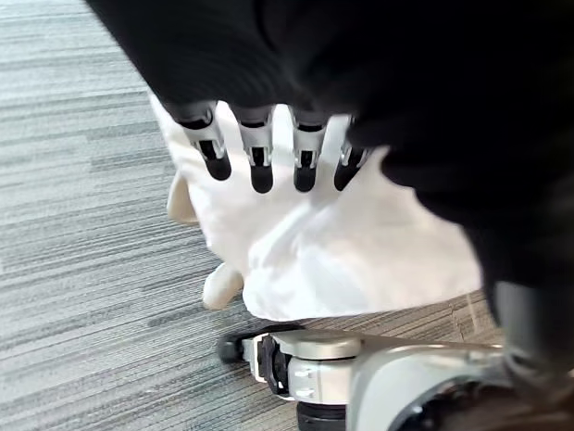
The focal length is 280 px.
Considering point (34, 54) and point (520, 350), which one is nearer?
point (520, 350)

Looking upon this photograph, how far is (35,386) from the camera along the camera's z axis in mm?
509

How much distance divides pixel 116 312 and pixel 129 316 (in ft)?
0.083

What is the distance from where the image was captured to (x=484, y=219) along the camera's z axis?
74 millimetres

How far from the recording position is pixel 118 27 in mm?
68

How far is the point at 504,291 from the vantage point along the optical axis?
0.083 meters

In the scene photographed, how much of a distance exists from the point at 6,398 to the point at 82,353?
142 millimetres

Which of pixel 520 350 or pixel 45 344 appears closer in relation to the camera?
pixel 520 350

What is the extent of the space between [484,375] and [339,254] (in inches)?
3.51

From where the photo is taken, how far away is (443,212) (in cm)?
8.4

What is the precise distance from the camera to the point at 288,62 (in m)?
0.063

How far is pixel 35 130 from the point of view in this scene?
61.4 cm

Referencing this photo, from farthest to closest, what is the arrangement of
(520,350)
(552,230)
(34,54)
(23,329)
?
1. (34,54)
2. (23,329)
3. (520,350)
4. (552,230)

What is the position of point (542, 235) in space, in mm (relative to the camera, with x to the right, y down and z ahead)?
(65, 5, 70)

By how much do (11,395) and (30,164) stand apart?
0.440m

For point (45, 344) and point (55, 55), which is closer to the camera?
point (45, 344)

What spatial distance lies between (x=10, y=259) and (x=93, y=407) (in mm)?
321

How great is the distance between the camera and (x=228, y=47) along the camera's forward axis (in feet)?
0.211

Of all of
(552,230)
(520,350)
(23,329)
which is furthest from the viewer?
(23,329)

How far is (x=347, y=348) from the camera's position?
0.979 feet

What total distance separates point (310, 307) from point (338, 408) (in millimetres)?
204

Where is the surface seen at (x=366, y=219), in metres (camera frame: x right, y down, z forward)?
(0.050, 0.002, 0.175)

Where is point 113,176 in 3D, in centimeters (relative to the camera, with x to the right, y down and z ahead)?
(-37.3, -8.3, 61.8)
